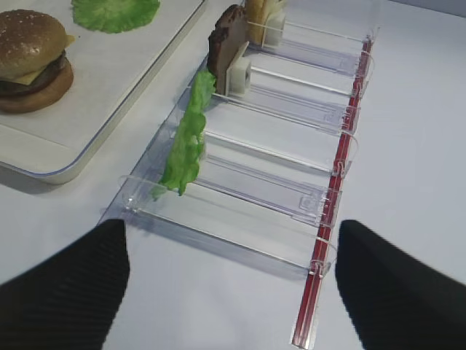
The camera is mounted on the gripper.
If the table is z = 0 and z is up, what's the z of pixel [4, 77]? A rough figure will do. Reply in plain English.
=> Its height is 0.05 m.
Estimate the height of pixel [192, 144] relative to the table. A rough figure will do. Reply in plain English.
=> Its height is 0.09 m.
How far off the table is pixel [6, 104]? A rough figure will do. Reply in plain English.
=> It's 0.02 m up.
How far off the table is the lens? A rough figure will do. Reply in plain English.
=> It's 0.28 m up.
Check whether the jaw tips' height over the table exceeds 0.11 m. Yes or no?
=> Yes
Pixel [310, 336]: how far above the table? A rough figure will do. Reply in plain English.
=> It's 0.00 m up.
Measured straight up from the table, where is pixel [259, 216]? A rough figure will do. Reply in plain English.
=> It's 0.00 m up.
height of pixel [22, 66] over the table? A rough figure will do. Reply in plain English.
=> Its height is 0.06 m.
